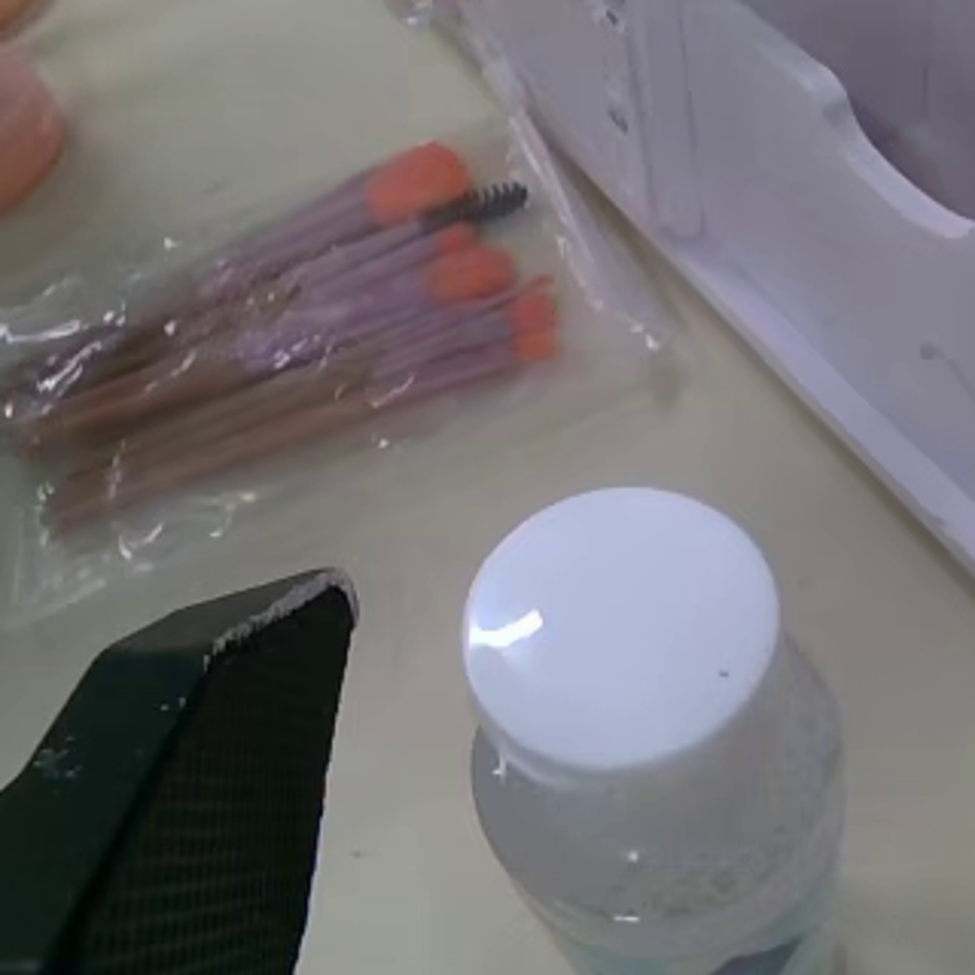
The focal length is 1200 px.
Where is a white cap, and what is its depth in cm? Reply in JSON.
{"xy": [623, 626], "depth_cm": 8.1}
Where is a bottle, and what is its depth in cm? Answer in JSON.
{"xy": [656, 766], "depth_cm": 7.8}
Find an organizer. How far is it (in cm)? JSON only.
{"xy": [769, 86], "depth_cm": 17.1}
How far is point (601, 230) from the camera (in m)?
0.245
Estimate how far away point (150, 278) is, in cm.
25.5
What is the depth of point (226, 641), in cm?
7.8
